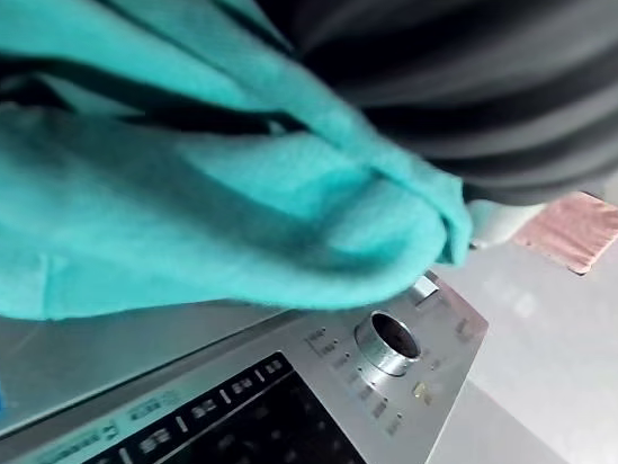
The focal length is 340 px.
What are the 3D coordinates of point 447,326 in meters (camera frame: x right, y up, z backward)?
(0.125, -0.085, -0.311)

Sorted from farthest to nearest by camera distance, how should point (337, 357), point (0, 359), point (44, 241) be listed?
point (337, 357), point (0, 359), point (44, 241)

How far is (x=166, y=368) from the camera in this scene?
0.150 meters

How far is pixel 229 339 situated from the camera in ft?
0.590

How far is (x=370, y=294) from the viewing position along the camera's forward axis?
81 mm

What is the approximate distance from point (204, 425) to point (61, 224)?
0.109 m

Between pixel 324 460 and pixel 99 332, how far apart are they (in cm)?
11.5

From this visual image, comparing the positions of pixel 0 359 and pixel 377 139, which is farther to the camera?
pixel 0 359

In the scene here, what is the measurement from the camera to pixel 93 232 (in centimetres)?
6.2

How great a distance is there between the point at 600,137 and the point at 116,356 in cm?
17.1

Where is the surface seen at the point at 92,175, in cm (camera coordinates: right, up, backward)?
(-4.1, 1.1, -6.4)

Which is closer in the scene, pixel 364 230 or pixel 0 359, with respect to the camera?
pixel 364 230

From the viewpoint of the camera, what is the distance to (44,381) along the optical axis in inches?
4.85

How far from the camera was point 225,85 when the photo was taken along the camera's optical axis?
0.211 ft

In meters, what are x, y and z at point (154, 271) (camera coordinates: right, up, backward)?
(-0.032, -0.008, -0.069)

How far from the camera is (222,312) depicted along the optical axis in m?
0.194

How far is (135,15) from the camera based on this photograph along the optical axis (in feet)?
0.193

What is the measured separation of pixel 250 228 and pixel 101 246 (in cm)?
2.8

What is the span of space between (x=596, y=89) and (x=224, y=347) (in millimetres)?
171

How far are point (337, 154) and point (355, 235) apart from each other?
0.018 meters

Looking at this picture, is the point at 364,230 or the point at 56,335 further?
the point at 56,335

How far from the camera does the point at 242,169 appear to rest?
0.068m

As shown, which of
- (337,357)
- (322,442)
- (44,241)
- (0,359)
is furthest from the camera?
(337,357)
